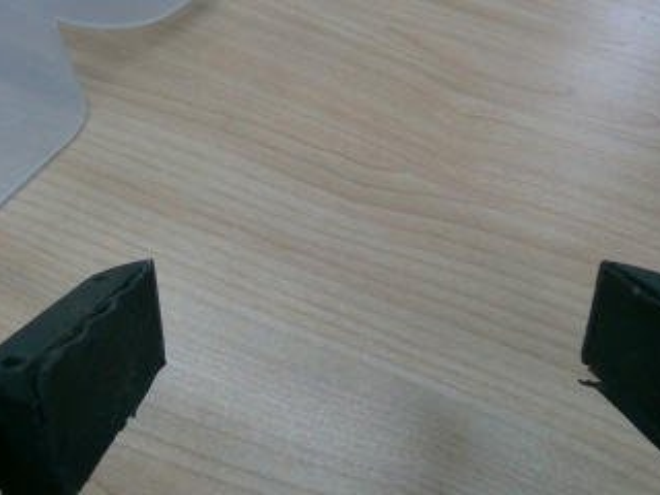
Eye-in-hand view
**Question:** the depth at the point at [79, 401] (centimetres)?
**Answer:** Approx. 6.4 centimetres

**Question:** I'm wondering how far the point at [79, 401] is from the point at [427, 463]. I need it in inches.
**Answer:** Approx. 3.6 inches

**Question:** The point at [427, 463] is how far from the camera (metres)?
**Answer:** Approx. 0.120 metres

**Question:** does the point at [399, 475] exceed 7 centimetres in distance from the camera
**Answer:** Yes

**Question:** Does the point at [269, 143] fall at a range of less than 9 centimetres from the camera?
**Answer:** No

